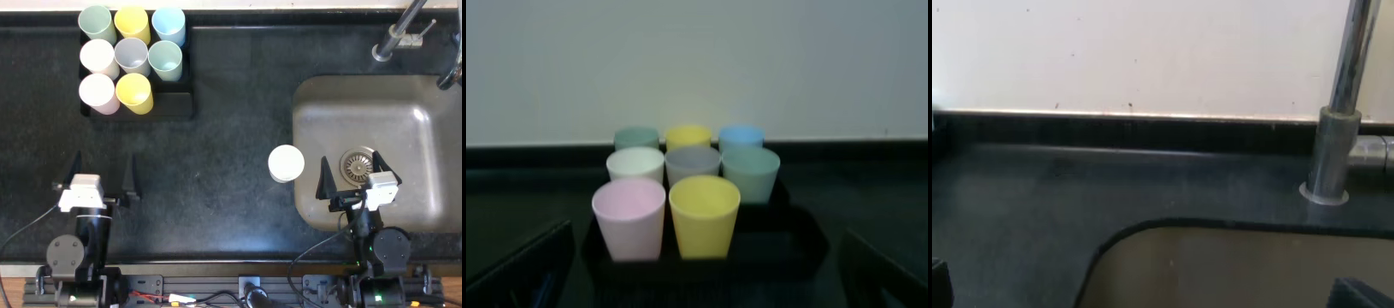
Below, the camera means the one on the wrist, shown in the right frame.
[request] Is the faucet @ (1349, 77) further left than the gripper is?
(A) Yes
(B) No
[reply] B
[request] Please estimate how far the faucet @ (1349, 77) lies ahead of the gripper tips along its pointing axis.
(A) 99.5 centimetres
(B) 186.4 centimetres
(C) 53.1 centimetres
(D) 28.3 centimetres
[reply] D
